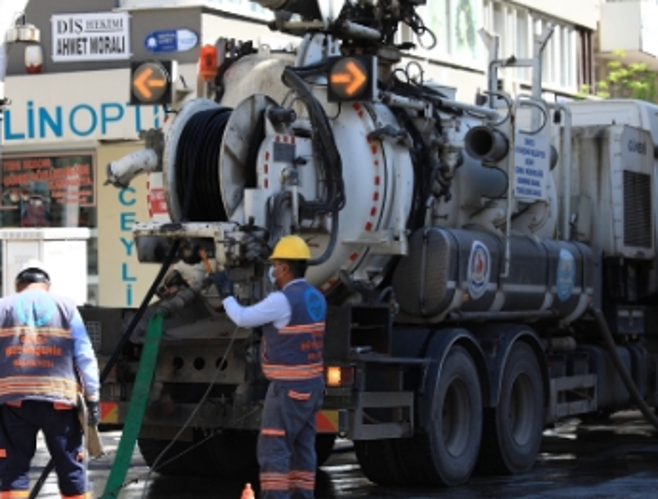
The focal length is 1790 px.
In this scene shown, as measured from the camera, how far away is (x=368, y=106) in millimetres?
12481

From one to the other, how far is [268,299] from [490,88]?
13.7 feet

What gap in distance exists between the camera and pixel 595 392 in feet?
50.5

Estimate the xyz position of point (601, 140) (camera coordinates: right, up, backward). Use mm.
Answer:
(2414, 966, -15813)

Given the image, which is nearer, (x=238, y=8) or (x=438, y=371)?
(x=438, y=371)

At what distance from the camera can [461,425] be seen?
12.9m

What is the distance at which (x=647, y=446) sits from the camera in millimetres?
16491

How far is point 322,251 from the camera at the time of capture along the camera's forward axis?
39.9 feet

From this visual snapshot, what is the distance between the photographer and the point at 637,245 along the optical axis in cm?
1608

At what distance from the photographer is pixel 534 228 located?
570 inches

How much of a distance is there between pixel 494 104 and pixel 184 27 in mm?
8784

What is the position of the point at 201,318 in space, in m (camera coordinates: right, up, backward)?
(-0.86, -0.46, -12.08)

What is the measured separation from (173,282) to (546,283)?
11.3ft

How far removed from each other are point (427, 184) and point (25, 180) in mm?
12272

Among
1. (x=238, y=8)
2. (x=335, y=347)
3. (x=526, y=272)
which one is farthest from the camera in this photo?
(x=238, y=8)

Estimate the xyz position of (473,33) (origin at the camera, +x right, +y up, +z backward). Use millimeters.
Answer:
(2421, 3623, -29929)

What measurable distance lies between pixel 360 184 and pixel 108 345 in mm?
2069

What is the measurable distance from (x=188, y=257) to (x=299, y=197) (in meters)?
0.84

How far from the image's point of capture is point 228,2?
22.9m

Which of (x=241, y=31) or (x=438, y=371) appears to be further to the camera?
(x=241, y=31)

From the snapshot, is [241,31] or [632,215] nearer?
[632,215]

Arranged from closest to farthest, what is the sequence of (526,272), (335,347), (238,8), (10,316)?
(10,316), (335,347), (526,272), (238,8)

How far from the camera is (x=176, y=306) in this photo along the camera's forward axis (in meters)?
12.0
